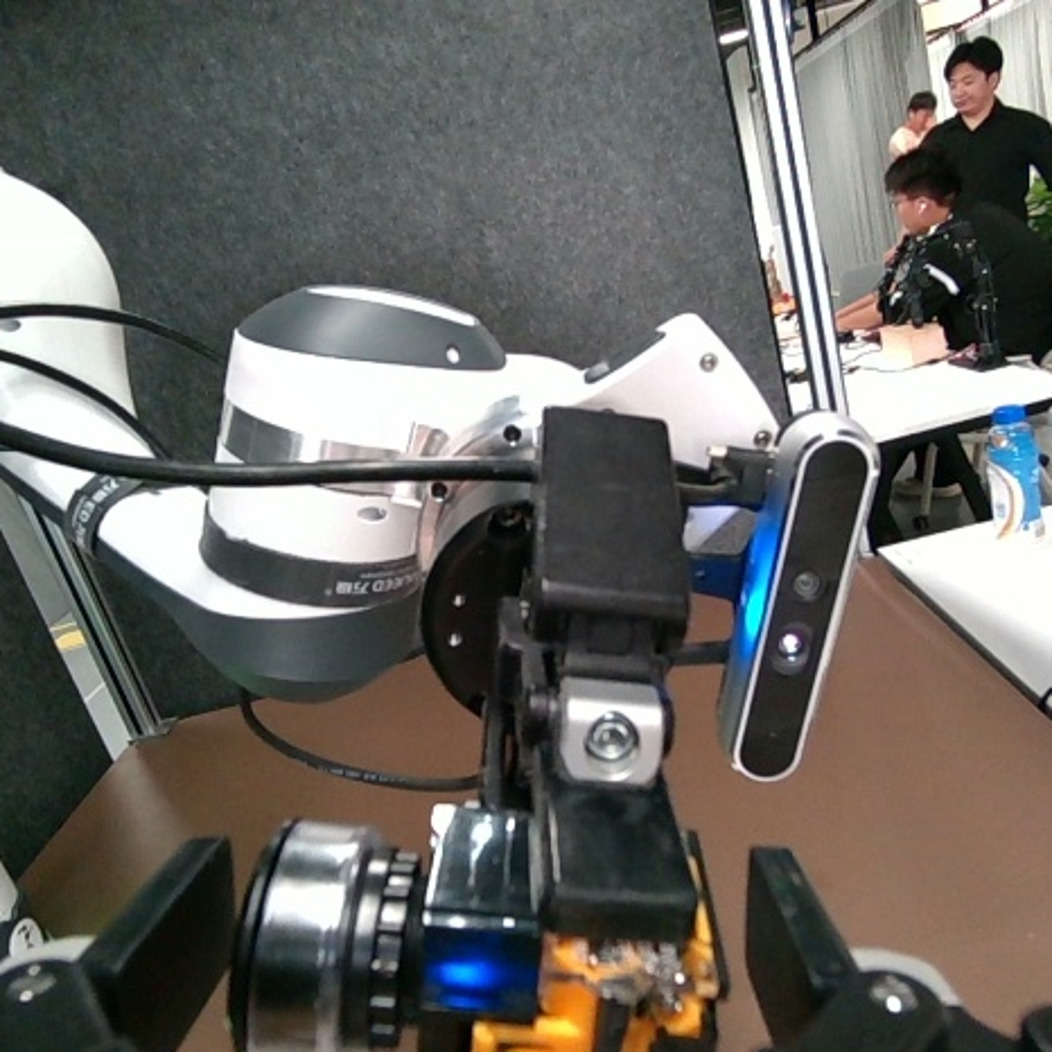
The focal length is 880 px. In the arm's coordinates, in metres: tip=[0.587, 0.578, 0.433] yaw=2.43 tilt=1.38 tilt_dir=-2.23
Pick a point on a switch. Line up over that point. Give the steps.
Switch: at (506, 960)
Where the gripper would land: (510, 895)
Offset right in the picture ≈ -0.002 m
Offset up in the picture ≈ -0.008 m
Picture right, in the arm's axes = (cos(yaw), sin(yaw)) = (cos(2.43), sin(2.43)) = (-0.757, 0.653)
Picture up, in the arm's axes = (-sin(yaw), cos(yaw)) = (-0.653, -0.757)
Move = offset right · picture right + offset up · picture up = -0.002 · (-0.757, 0.653) + (-0.008) · (-0.653, -0.757) = (0.007, 0.005) m
New position = tip + move = (0.587, 0.578) + (0.007, 0.005) = (0.594, 0.583) m
Length of the move = √(0.007² + 0.005²) = 0.009 m
Lined up before the move (within 0.02 m)? 0.009 < 0.02, so yes
